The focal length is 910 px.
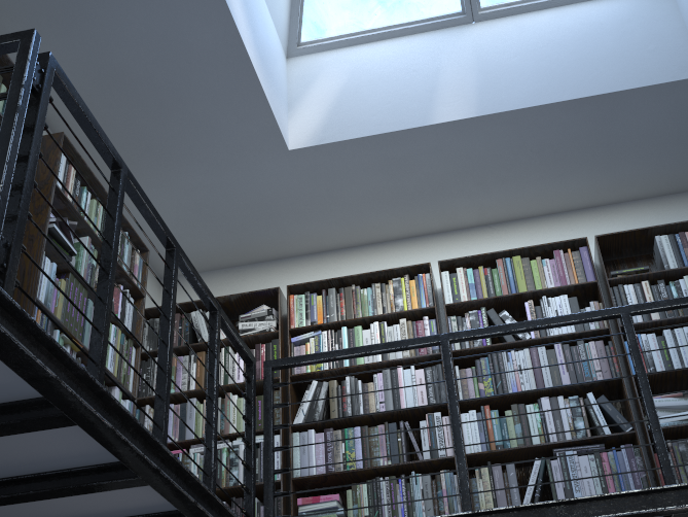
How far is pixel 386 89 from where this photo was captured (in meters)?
5.02

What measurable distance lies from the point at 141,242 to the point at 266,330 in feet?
2.90

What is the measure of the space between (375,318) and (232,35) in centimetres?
182

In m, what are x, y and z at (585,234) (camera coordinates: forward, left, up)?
(5.47, -1.46, 0.15)

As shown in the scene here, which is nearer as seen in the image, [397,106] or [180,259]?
[180,259]

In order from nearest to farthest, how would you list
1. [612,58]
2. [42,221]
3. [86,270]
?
[42,221], [86,270], [612,58]

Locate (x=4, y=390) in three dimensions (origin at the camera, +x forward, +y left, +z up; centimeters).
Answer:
(259, 94, -36)

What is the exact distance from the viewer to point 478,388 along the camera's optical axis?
4.84 metres

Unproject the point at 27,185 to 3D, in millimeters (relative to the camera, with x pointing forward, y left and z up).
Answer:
(2404, 830, 191)

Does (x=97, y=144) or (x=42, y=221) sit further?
(x=42, y=221)

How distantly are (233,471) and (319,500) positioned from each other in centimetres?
49

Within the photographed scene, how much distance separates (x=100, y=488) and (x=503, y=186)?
3.06 metres

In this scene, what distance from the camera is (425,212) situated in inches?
217

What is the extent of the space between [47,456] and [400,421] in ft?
7.24

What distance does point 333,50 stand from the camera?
526 centimetres

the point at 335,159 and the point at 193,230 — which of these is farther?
the point at 193,230

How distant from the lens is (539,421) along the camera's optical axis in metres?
4.67

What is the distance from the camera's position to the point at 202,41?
4227mm

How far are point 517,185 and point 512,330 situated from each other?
4.45ft

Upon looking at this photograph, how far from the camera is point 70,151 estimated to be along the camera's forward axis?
167 inches

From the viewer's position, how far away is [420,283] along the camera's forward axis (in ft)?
17.2

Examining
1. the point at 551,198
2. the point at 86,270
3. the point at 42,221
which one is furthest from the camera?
the point at 551,198

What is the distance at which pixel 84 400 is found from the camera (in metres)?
2.52
